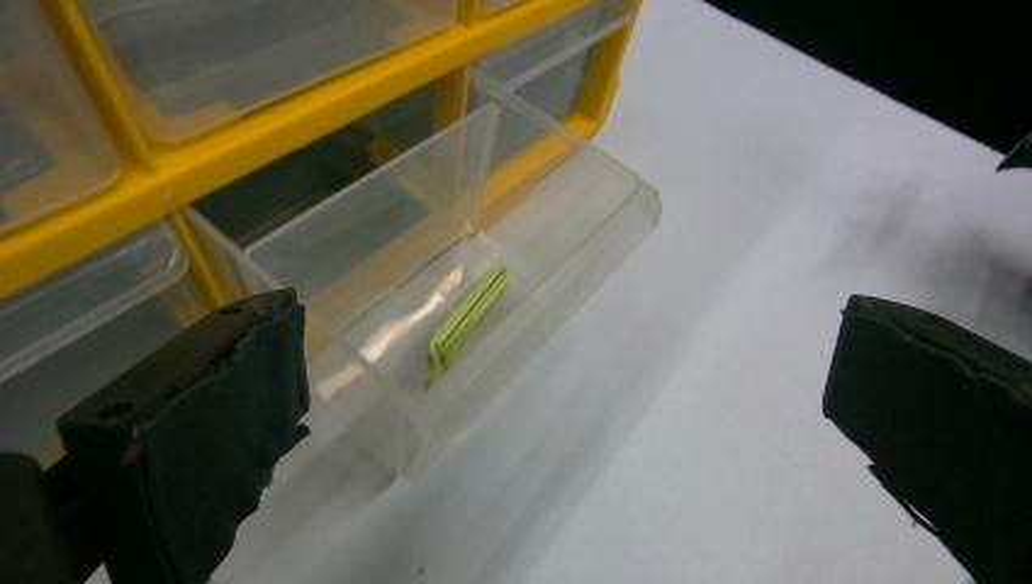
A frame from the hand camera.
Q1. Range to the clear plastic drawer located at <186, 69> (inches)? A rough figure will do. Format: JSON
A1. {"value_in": 5}

